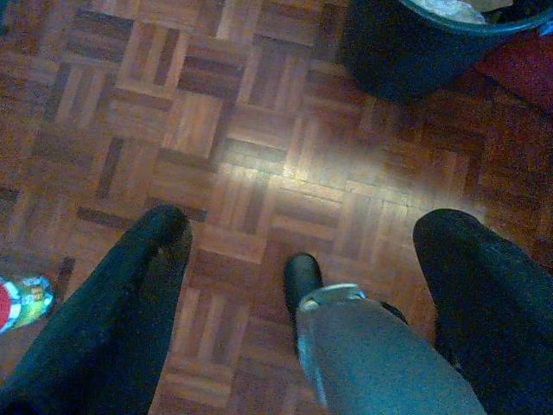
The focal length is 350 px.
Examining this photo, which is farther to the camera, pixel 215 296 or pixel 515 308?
pixel 215 296

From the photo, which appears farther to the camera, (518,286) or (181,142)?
(181,142)

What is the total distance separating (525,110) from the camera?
69.5 cm

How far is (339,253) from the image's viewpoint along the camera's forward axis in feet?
2.150

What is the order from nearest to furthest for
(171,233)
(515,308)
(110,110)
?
(515,308) → (171,233) → (110,110)

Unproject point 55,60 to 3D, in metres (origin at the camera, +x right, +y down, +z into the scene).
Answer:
(-0.446, -0.291, 0.696)

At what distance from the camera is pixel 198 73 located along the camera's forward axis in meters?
0.699

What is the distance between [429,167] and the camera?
67.9 cm

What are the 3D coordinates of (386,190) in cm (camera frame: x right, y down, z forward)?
(20.8, -3.0, 67.2)

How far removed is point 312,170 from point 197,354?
405mm

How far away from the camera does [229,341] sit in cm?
64.2

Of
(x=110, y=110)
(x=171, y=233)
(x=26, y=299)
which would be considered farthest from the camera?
(x=110, y=110)

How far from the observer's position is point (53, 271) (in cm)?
65.0

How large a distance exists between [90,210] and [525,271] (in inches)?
28.41

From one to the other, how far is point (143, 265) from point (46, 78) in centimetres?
80.5

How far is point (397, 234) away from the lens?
0.658 metres

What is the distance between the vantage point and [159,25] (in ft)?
2.328

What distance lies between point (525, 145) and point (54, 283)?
947 mm

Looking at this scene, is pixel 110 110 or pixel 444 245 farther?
pixel 110 110

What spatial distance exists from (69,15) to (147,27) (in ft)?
0.523

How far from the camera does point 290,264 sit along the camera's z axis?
0.636 meters

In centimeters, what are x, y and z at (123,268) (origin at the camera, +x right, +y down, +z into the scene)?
(-3.0, 1.2, 6.8)

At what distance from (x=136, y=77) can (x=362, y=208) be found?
516mm
